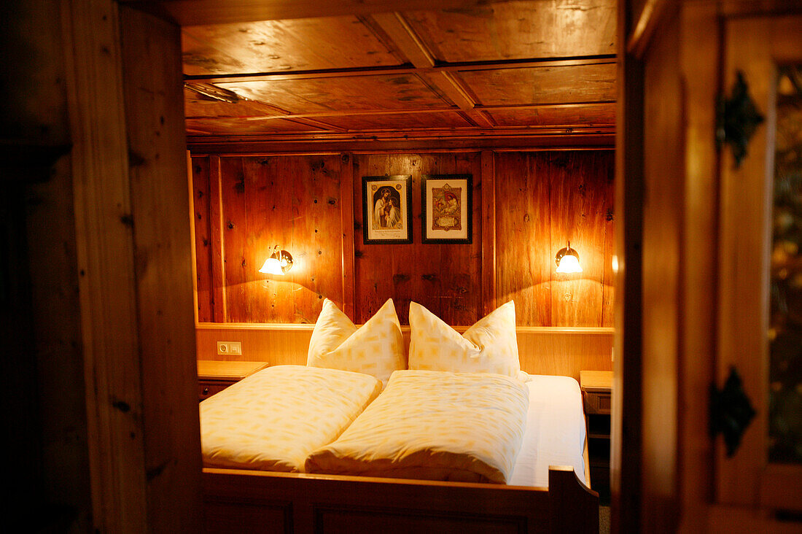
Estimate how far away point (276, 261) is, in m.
4.39
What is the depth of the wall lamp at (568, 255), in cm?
400.0
